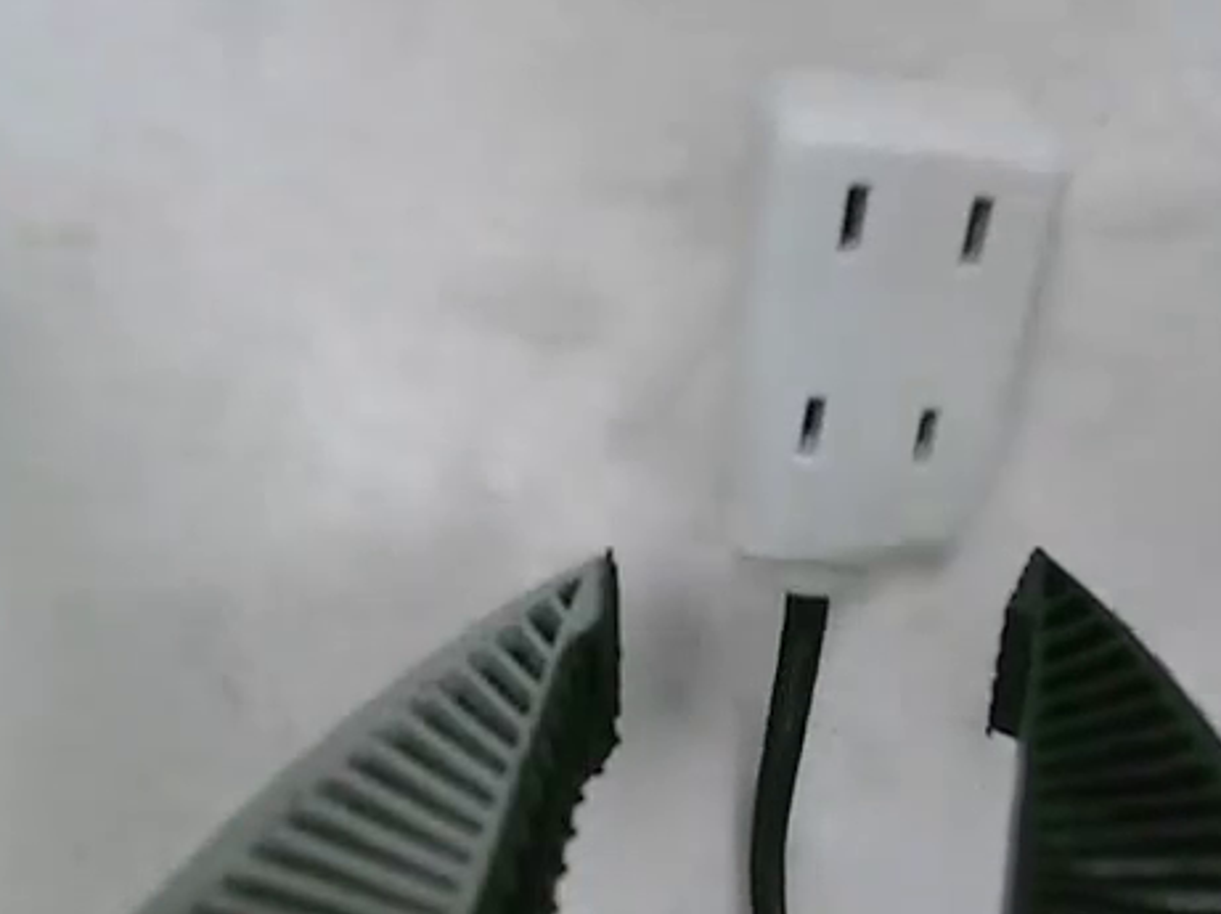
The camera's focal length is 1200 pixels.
The distance from the camera to the white outlet block at <888, 327> is 12.6 centimeters.
To fit around the white outlet block at <888, 327>, the fingers should spread 3.1 centimeters.
